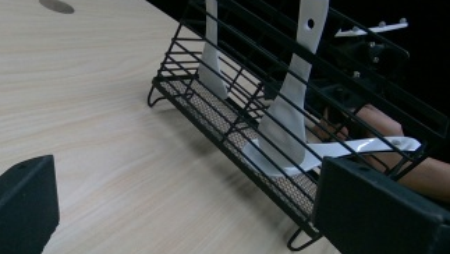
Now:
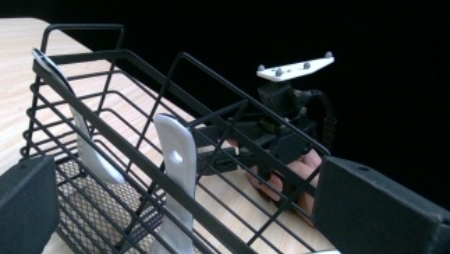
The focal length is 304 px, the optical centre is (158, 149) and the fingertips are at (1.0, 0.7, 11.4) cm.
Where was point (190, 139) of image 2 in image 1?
[327, 6]
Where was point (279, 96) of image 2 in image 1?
[354, 49]
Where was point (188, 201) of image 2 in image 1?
[311, 56]
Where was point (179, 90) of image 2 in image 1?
[285, 18]
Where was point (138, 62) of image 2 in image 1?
out of view
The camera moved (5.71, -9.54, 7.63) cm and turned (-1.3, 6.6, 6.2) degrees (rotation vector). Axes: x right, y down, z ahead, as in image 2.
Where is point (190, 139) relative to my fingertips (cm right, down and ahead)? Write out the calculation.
Match in image 1: (327, 6)
Lens distortion: small
Without the rotation = (327, 6) rotated by (1.3, -6.6, -6.2) degrees = (270, -10)
Disparity in y = -10 − 139 = -149 px
Pixels from centre = -10 − 149 = -159 px
Depth = (focal length × move down − pixels from centre × move ahead) / disparity = (304 × (-9.54) − (-159) × 7.63) / (-149) = (-2900.16 − (-1213.17)) / (-149) = -1686.99 / (-149) = 11.3 cm
Right of the camera = (x − centre x) × depth / focal length = (190 − 158) × 11.3 / 304 = 1.2 cm
Down from the camera = (y − centre y) × depth / focal length = (139 − 149) × 11.3 / 304 = -0.4 cm
Offset = (right, down, depth) − fingertips = (1.2, -0.4, 11.3) − (1.0, 0.7, 11.4) = (0.2, -1.1, -0.1) cm
Would closing now pinch that exact spot? maybe
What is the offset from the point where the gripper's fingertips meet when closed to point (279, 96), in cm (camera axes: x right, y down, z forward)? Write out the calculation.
Match in image 1: (354, 49)
Lens distortion: small
Without the rotation = (354, 49) rotated by (1.3, -6.6, -6.2) degrees = (298, 30)
Disparity in y = 30 − 96 = -66 px
Pixels from centre = 30 − 149 = -119 px
Depth = (focal length × move down − pixels from centre × move ahead) / disparity = (304 × (-9.54) − (-119) × 7.63) / (-66) = (-2900.16 − (-907.97)) / (-66) = -1992.19 / (-66) = 30.2 cm
Right of the camera = (x − centre x) × depth / focal length = (279 − 158) × 30.2 / 304 = 12.0 cm
Down from the camera = (y − centre y) × depth / focal length = (96 − 149) × 30.2 / 304 = -5.3 cm
Offset = (right, down, depth) − fingertips = (12.0, -5.3, 30.2) − (1.0, 0.7, 11.4) = (11.0, -6.0, 18.8) cm
Would closing now pinch that exact spot? no
